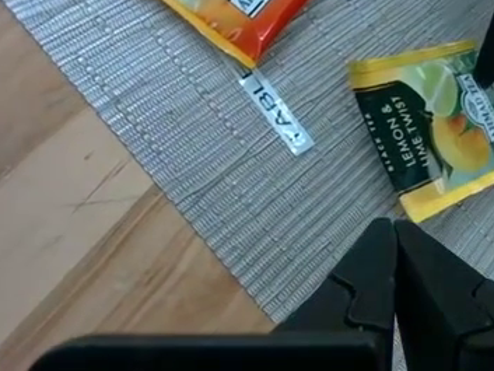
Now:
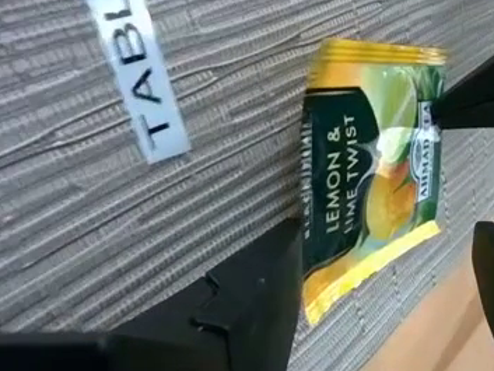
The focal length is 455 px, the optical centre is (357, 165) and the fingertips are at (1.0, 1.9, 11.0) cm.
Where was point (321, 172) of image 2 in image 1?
[386, 131]
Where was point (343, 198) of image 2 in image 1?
[410, 144]
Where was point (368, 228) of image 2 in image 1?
[449, 164]
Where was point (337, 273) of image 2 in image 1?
[431, 195]
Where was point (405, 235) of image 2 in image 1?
out of view
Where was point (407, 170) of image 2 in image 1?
[466, 120]
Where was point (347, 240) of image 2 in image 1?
[430, 171]
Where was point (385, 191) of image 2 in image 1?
[449, 135]
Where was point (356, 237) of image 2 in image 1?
[439, 169]
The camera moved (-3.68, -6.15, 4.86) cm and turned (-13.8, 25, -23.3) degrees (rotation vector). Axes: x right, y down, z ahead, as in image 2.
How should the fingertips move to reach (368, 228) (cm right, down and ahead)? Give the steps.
Same point in image 1: (449, 164)
Lens distortion: small
Corrected for the turn = (449, 164) rotated by (13.8, -25, 23.3) degrees = (267, 50)
Disparity in y = 50 - 228 = -178 px
Pixels from centre = 50 - 165 = -115 px
Depth = (focal length · move down - pixels from centre · move ahead) / disparity = (455 · (-6.15) - (-115) · 4.86) / (-178) = (-2798.25 - (-558.9)) / (-178) = -2239.35 / (-178) = 12.6 cm
Right of the camera = (x - centre x) · depth / focal length = (368 - 357) · 12.6 / 455 = 0.3 cm
Down from the camera = (y - centre y) · depth / focal length = (228 - 165) · 12.6 / 455 = 1.7 cm
Offset = (right, down, depth) - fingertips = (0.3, 1.7, 12.6) - (1.0, 1.9, 11.0) = (-0.7, -0.2, 1.6) cm
Between the fingers? no
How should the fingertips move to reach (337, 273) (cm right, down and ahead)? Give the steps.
Same point in image 1: (431, 195)
Lens distortion: small
Corrected for the turn = (431, 195) rotated by (13.8, -25, 23.3) degrees = (237, 71)
Disparity in y = 71 - 273 = -202 px
Pixels from centre = 71 - 165 = -94 px
Depth = (focal length · move down - pixels from centre · move ahead) / disparity = (455 · (-6.15) - (-94) · 4.86) / (-202) = (-2798.25 - (-456.84)) / (-202) = -2341.41 / (-202) = 11.6 cm
Right of the camera = (x - centre x) · depth / focal length = (337 - 357) · 11.6 / 455 = -0.5 cm
Down from the camera = (y - centre y) · depth / focal length = (273 - 165) · 11.6 / 455 = 2.8 cm
Offset = (right, down, depth) - fingertips = (-0.5, 2.8, 11.6) - (1.0, 1.9, 11.0) = (-1.5, 0.9, 0.6) cm
Between the fingers? maybe
